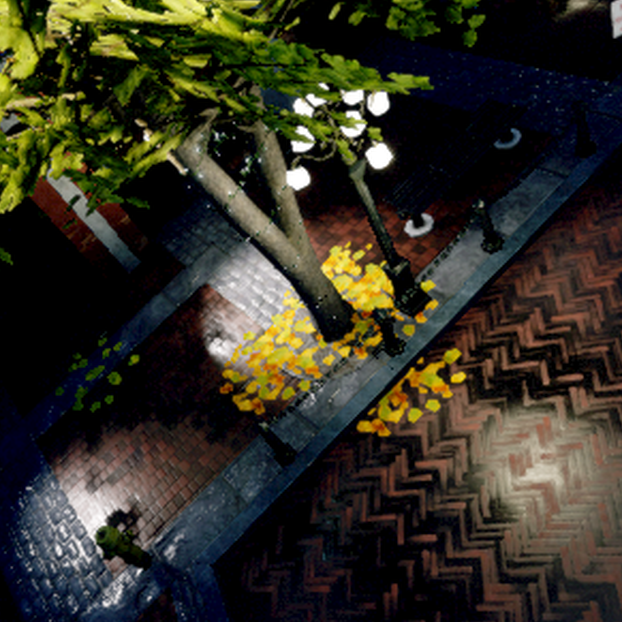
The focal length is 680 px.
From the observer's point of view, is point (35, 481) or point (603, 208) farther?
point (35, 481)

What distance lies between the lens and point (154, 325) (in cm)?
1123

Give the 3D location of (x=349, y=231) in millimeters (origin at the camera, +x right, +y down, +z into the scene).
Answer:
(566, -1271, 10854)

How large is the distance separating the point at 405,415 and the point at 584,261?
306cm

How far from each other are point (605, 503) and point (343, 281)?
4.58 meters

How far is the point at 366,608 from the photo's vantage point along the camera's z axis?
744 cm

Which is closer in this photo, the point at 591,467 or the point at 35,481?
the point at 591,467

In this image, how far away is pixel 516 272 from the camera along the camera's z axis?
935 centimetres

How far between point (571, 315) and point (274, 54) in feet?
20.5

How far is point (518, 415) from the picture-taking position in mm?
8125

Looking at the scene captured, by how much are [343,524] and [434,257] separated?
396cm

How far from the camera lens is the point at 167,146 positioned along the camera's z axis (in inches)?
254

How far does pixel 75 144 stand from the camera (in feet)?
12.6

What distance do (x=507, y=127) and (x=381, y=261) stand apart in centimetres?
264

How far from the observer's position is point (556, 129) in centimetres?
1046

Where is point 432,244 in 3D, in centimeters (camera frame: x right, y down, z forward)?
(172, -98, 1004)

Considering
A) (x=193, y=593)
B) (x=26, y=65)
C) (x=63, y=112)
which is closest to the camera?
(x=26, y=65)

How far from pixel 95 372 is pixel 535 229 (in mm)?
7096

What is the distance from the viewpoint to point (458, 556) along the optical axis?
7.42 meters

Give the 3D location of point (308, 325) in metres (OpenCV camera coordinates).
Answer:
(-0.07, 0.20, 9.93)

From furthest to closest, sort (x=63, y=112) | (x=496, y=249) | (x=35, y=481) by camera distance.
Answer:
1. (x=35, y=481)
2. (x=496, y=249)
3. (x=63, y=112)

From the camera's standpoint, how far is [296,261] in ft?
27.7

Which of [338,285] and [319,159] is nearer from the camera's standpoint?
[319,159]
